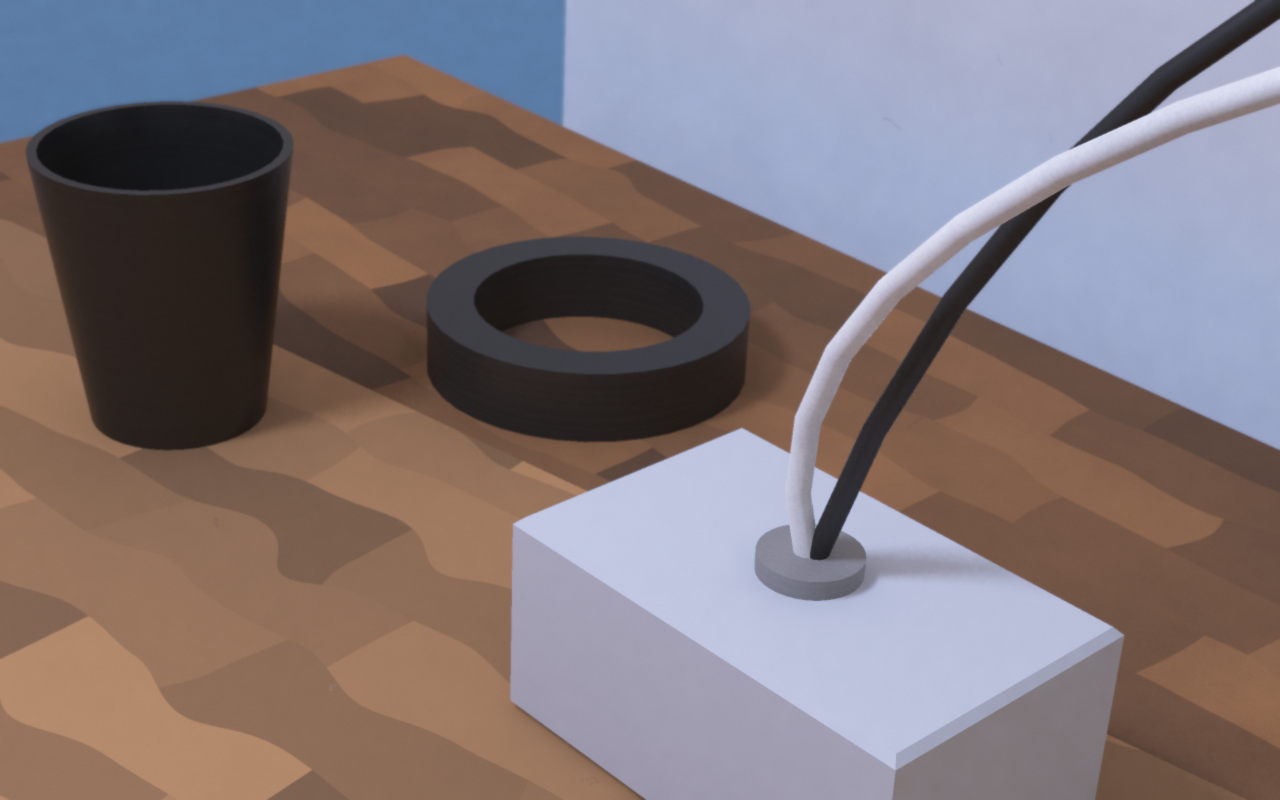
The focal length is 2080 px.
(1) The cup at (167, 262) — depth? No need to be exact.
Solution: about 593 mm
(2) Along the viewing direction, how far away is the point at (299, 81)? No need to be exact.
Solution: about 938 mm
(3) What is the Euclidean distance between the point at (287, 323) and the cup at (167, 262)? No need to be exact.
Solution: about 124 mm
